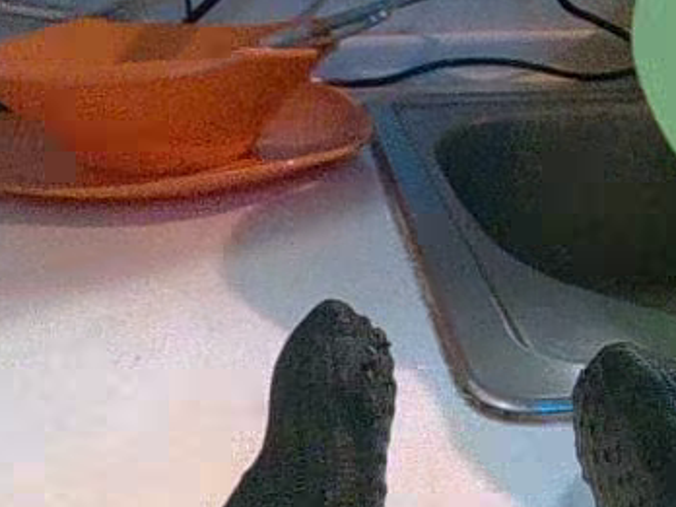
estimated 3D distance, point <331, 261> to point <146, 354> (centimetres) = 9
point <92, 379> z-depth (centimetres) = 24
depth order point <428, 127> vs point <78, 362> - farther = point <428, 127>
